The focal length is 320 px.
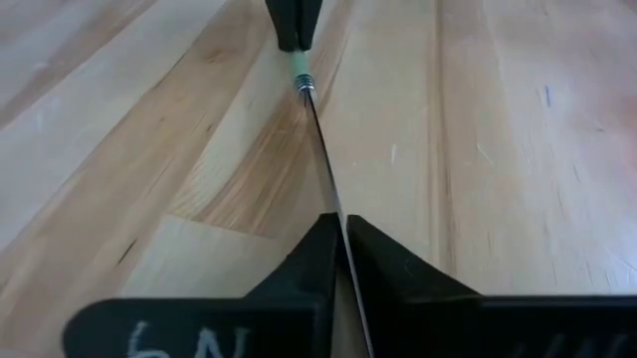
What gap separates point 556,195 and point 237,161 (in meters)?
0.124

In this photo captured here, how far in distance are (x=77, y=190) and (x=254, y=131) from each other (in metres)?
0.068

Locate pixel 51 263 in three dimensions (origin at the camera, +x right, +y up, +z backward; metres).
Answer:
(-0.082, -0.027, -0.099)

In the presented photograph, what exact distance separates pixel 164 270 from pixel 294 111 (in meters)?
0.081

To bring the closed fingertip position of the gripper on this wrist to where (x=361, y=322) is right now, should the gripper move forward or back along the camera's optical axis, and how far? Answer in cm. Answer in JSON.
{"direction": "back", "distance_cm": 1.9}

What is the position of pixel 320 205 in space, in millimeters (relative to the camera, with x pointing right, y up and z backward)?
(2, -10, -113)

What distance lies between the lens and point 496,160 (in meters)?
0.133

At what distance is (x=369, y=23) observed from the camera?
0.199 m

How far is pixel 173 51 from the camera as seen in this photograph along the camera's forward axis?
169mm

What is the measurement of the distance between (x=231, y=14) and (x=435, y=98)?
132mm

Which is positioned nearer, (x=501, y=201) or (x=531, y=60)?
(x=501, y=201)

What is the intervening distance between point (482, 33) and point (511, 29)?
22mm

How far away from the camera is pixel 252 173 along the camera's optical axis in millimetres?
122

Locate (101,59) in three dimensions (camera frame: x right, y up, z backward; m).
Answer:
(-0.109, 0.060, -0.163)

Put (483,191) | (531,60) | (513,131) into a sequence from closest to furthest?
1. (483,191)
2. (513,131)
3. (531,60)

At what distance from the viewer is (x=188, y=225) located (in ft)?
0.355

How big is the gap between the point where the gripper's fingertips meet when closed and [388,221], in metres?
0.015

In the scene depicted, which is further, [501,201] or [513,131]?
[513,131]

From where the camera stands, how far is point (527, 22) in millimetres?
208

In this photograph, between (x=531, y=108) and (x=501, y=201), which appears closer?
(x=501, y=201)

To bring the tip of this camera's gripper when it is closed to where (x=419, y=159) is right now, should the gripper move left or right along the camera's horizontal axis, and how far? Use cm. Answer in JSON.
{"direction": "right", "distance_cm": 3.1}

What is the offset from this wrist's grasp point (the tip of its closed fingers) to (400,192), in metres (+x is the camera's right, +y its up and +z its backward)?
(0.021, 0.013, -0.009)

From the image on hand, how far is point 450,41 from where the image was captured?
7.49 inches

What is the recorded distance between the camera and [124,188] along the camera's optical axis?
116 millimetres

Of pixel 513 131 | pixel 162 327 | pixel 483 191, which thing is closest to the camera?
pixel 162 327

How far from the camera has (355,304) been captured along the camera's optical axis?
0.091m

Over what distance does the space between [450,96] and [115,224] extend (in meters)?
0.149
